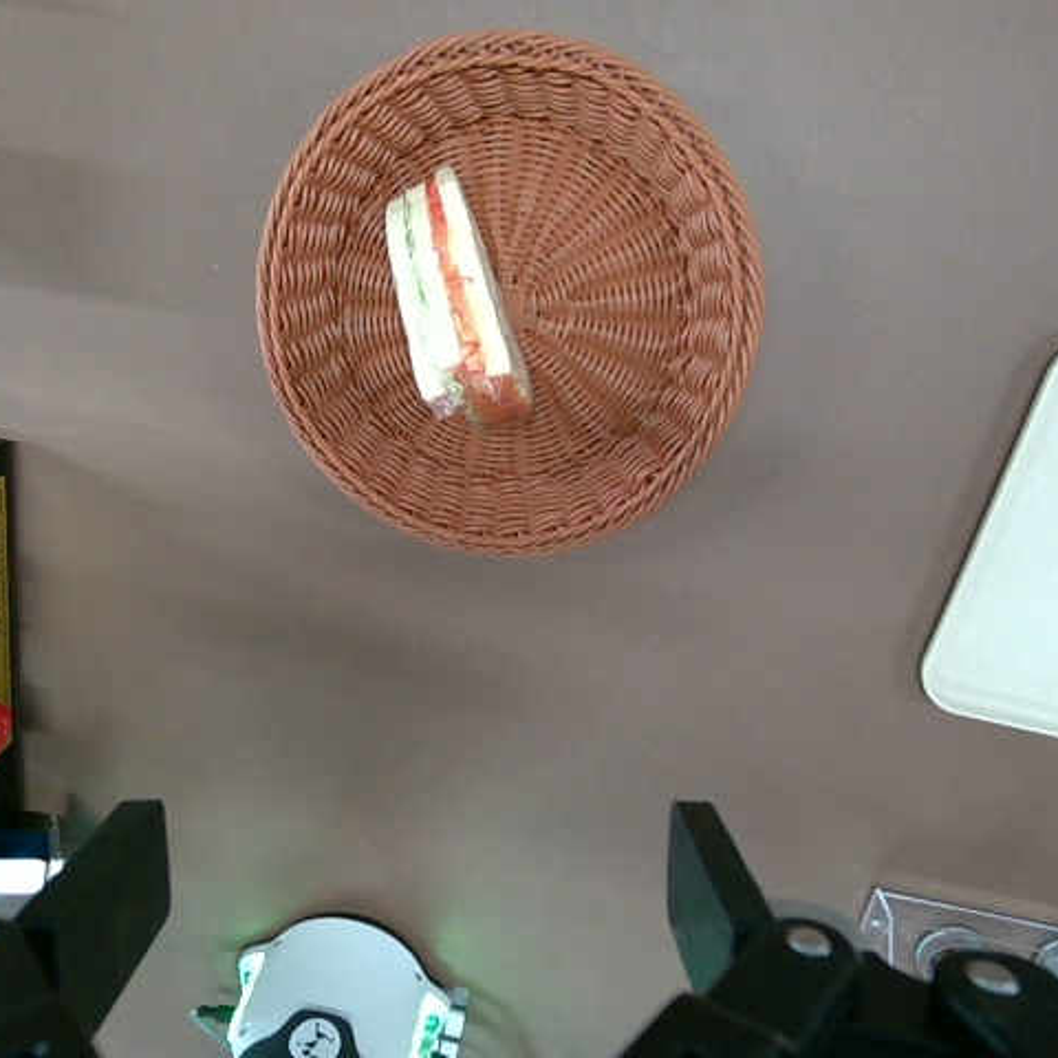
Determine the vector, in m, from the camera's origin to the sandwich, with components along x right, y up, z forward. [-0.016, 0.122, 0.448]
